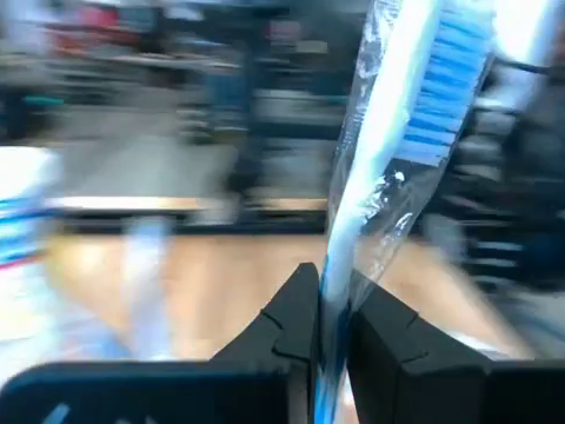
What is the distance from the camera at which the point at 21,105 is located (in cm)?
376.7

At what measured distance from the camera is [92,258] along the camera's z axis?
24.79 inches

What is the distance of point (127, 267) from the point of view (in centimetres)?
60.9

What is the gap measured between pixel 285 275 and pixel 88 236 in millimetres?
368

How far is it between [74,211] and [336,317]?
30.93 inches

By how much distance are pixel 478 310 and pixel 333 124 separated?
644 mm

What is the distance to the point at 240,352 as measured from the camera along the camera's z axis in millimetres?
61

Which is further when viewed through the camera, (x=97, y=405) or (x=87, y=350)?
(x=87, y=350)

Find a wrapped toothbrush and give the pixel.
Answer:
(407,130)

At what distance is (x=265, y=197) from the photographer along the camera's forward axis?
0.782 metres

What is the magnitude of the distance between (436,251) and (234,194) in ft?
1.281

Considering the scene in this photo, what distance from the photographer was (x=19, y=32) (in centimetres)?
381.7

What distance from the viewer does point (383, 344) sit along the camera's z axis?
65 mm

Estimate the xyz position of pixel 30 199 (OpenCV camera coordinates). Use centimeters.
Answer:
(-27.5, -1.3, 41.9)

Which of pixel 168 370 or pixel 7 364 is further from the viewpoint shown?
pixel 7 364

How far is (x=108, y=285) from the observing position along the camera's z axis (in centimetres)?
56.6

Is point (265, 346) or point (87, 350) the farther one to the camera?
point (87, 350)

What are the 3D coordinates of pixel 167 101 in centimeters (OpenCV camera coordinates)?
(-128.7, -123.6, 431.8)
